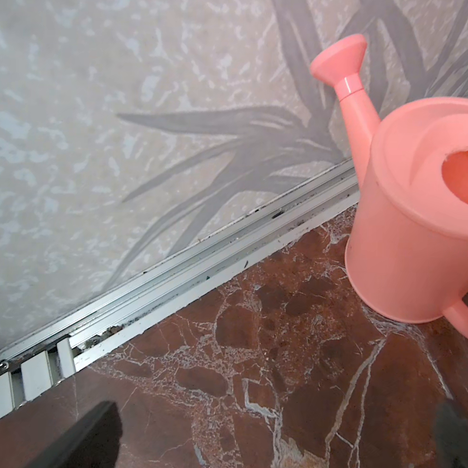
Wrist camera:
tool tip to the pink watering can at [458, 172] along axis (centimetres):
11.6
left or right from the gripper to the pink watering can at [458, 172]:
right
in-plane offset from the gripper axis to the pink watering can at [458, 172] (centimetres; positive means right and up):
[10.6, 3.6]
